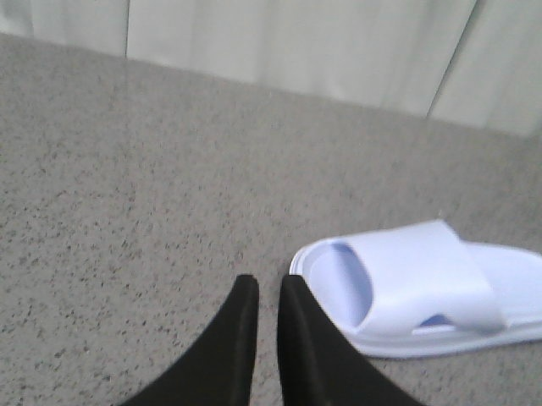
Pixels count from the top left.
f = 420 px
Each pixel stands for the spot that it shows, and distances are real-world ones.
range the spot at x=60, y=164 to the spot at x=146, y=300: 163 mm
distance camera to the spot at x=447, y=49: 565 mm
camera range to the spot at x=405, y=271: 280 mm
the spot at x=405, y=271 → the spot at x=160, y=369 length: 165 mm
